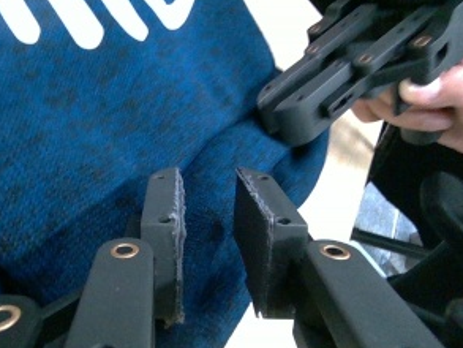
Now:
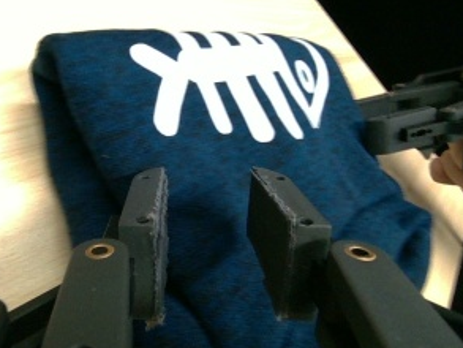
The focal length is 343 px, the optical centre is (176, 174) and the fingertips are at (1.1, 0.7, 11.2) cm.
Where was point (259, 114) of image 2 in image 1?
[84, 12]
